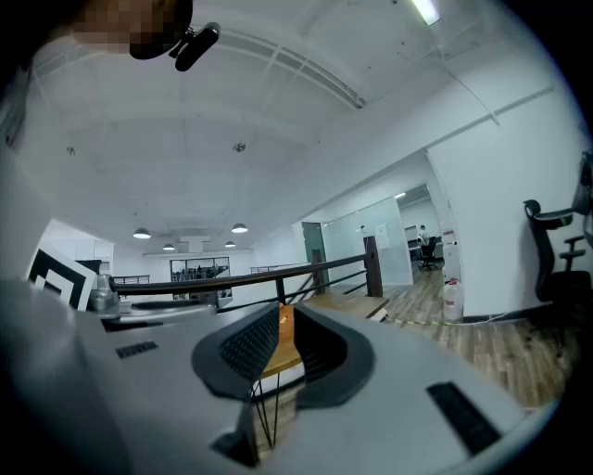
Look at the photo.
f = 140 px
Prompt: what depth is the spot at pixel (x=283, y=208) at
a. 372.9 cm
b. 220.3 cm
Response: a

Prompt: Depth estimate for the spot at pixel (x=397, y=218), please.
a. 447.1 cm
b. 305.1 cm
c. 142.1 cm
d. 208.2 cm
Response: b

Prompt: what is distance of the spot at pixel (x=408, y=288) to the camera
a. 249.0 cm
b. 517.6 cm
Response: a

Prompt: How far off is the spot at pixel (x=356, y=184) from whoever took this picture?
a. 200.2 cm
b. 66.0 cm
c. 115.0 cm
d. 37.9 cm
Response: a

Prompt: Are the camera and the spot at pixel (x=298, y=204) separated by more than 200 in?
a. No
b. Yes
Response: a

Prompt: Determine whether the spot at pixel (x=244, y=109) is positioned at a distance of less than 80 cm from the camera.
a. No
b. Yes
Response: a

